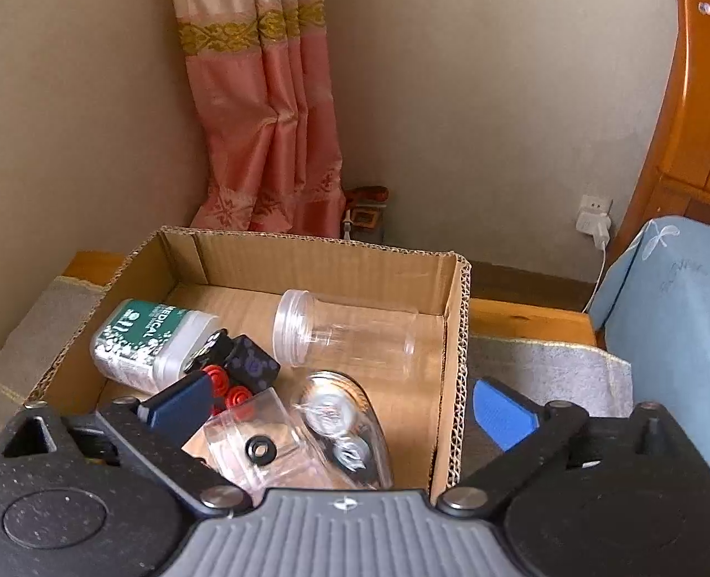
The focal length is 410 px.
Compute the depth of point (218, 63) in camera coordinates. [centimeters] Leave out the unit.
53.1
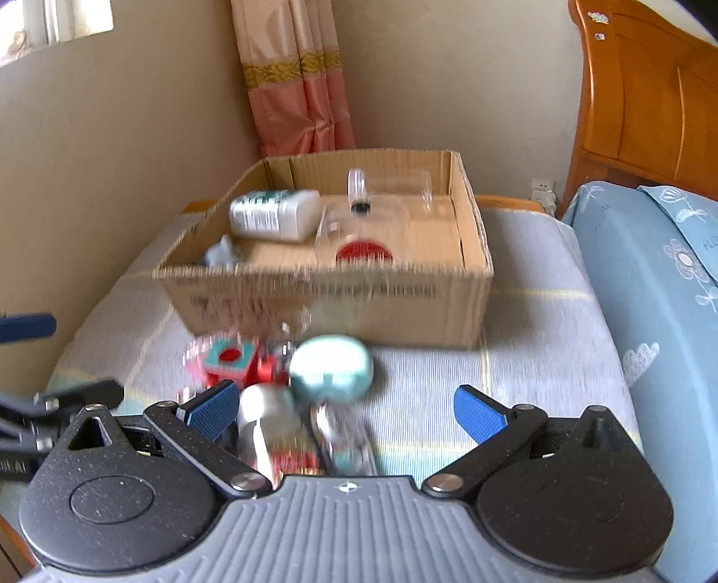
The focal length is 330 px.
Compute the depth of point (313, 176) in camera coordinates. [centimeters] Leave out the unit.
40.3
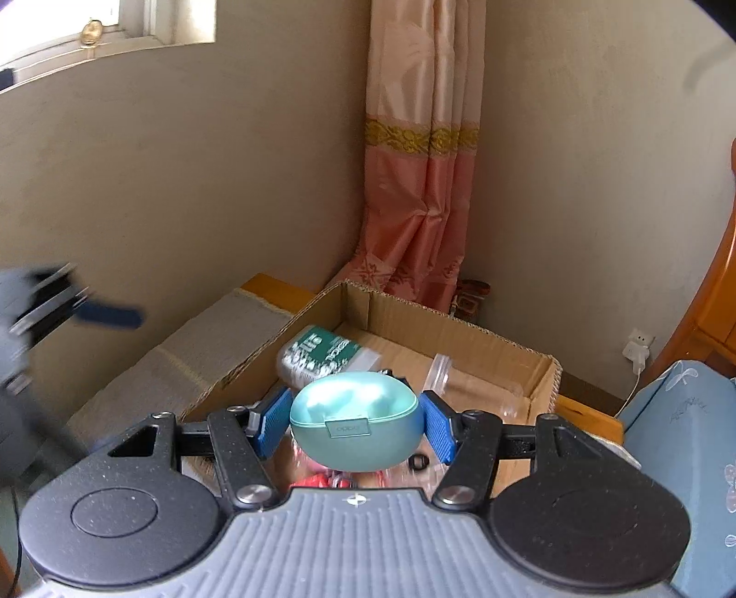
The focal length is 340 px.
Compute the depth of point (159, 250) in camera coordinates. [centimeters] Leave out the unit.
39.8
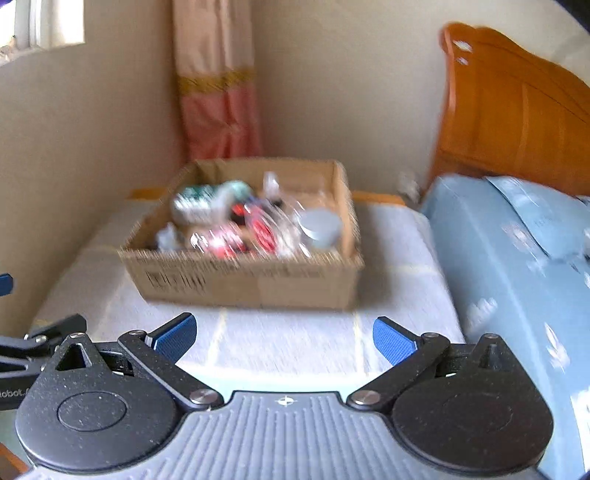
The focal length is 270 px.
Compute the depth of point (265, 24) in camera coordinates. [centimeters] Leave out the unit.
74.3
